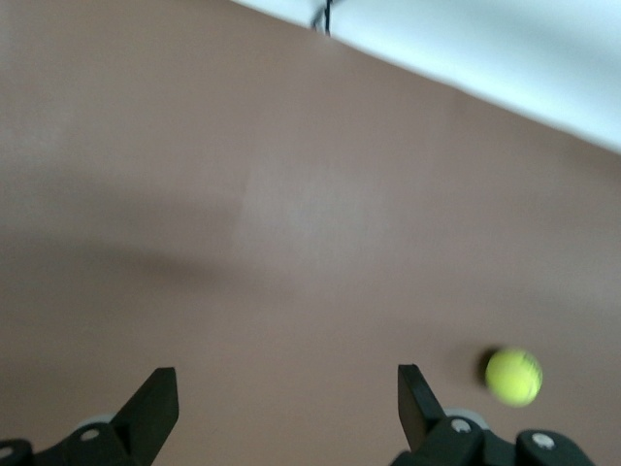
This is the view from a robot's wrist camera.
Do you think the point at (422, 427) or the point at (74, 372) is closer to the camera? point at (422, 427)
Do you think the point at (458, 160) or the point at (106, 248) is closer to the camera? point at (106, 248)
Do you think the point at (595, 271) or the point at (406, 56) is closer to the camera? point at (406, 56)
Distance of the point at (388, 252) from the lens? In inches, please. 19.2
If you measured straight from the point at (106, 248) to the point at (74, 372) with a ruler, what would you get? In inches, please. 5.8
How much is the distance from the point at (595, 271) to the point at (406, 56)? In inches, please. 16.5
